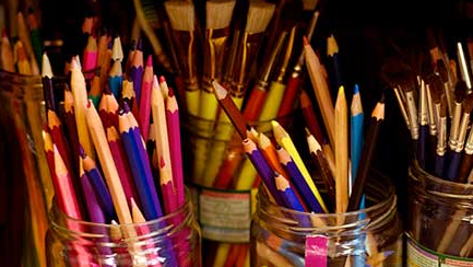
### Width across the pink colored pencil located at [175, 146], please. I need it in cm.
0.7 centimeters

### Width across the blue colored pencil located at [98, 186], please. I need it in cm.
0.8 centimeters

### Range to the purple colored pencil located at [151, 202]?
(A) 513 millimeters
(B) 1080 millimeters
(B)

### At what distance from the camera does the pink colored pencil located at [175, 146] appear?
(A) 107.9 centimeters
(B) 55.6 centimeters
(A)

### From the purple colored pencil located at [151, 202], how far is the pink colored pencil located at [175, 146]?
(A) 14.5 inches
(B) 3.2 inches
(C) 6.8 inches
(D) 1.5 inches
(D)

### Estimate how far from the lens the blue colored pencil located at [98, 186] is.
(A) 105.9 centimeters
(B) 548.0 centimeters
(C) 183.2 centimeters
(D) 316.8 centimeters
(A)

